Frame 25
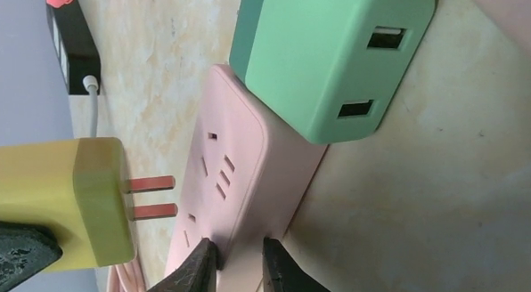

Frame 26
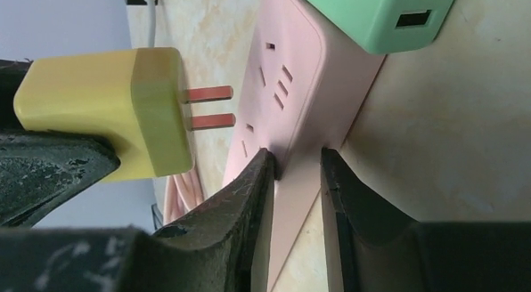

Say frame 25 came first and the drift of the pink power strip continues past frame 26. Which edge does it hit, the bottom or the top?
the top
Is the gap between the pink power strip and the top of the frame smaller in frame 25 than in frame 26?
no
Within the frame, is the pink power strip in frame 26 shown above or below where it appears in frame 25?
above
